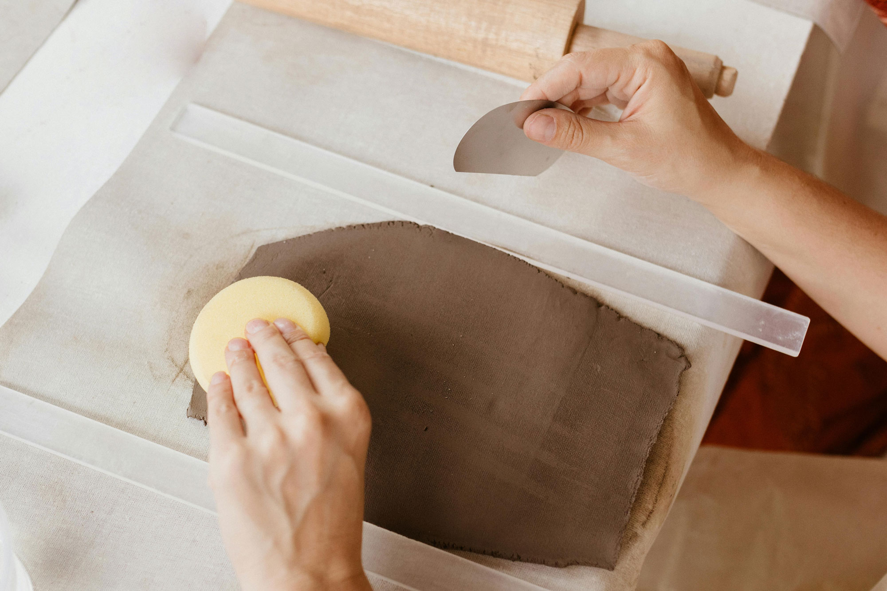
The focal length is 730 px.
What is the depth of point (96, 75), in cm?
58.3
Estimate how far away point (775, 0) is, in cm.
56.4
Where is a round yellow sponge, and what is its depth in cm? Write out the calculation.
Pixel: (248, 308)
Edge pixels: (188, 344), (312, 294)
Size in pixels = √((312 − 188)² + (344 − 294)²) = 134 px
Physical size ≈ 7.8 cm
Depth = focal length × physical size / size in pixels = 730 × 7.8 / 134 = 42.5 cm
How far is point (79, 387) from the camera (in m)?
0.471
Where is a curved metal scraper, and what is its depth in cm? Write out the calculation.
Pixel: (505, 142)
Edge pixels: (452, 160), (568, 110)
Size in pixels = √((568 − 452)² + (160 − 110)²) = 126 px
Physical size ≈ 7.9 cm
Depth = focal length × physical size / size in pixels = 730 × 7.9 / 126 = 45.8 cm
